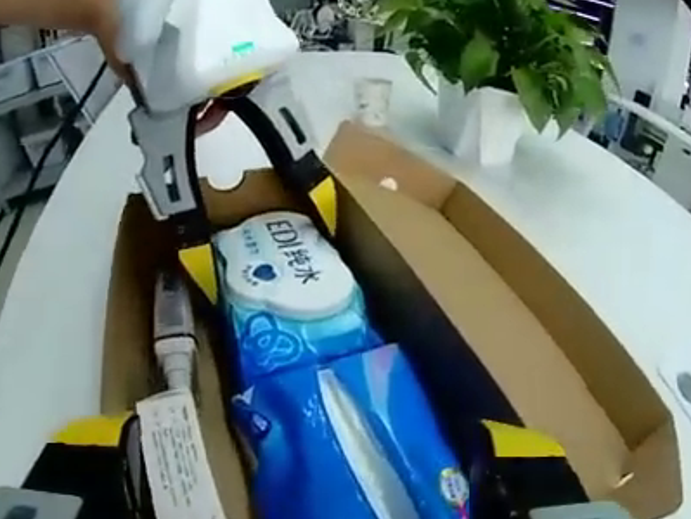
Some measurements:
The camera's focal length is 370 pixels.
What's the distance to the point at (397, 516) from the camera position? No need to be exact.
5 inches.

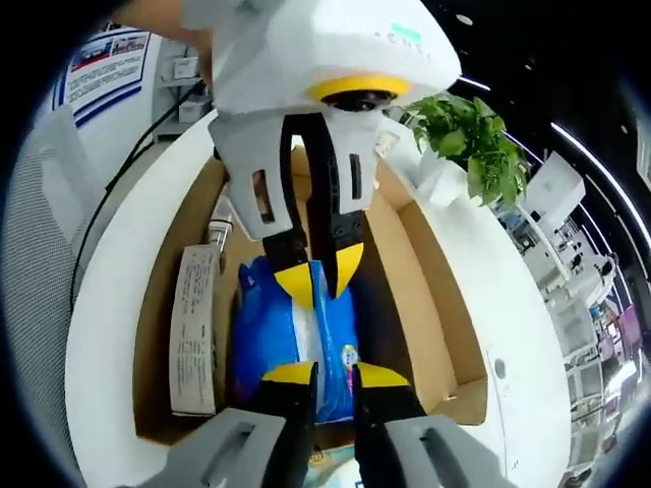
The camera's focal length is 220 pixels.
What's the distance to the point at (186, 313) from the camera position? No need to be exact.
4 inches.

